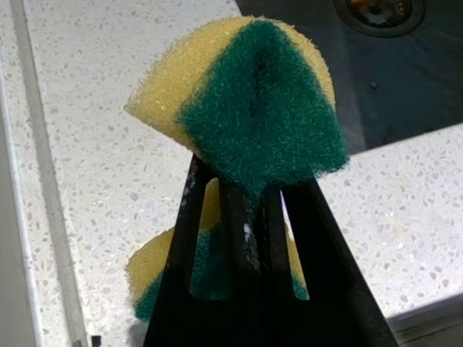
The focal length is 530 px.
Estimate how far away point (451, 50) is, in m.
0.658
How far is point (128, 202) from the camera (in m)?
0.324
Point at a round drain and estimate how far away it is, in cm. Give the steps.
Pixel: (380, 6)
Edges: (334, 2), (423, 2)
Size in pixels = 423 - 334 = 89 px
Physical size: about 11.8 cm
Depth = focal length * physical size / size in pixels = 530 * 11.8 / 89 = 70.3 cm
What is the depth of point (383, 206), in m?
0.316
